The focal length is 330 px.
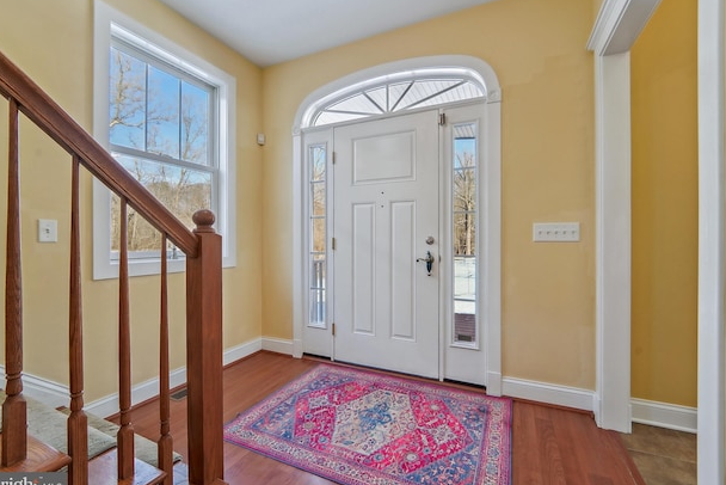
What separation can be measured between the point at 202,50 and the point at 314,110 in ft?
3.18

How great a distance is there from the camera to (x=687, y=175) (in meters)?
1.82

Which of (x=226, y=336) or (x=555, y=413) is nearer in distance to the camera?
(x=555, y=413)

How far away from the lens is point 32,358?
1702 mm

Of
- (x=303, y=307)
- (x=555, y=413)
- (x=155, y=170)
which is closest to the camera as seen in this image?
(x=555, y=413)

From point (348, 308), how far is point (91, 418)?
1.72 m

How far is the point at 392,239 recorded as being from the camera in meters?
2.64

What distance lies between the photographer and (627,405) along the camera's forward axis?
1822mm

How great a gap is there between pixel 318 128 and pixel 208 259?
2096mm

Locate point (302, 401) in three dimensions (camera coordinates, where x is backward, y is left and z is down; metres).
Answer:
(-2.18, 0.40, 1.06)

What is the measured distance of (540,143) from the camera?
214 centimetres

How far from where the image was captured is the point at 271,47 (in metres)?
2.84

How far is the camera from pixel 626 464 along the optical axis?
1.56 metres

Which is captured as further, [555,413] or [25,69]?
[555,413]

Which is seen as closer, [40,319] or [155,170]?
[40,319]

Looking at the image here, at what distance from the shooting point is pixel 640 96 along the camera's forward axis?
191 centimetres

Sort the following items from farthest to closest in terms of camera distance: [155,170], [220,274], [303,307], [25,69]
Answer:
[303,307]
[155,170]
[25,69]
[220,274]

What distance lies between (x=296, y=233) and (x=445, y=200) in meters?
1.36

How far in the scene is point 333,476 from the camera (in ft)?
4.97

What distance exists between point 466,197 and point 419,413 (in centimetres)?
150

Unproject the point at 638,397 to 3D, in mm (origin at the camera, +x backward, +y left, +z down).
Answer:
(-1934, -1644, 924)

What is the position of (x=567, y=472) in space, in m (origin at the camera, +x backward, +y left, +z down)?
(-1.51, -0.95, 1.07)

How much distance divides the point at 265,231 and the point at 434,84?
1976 mm
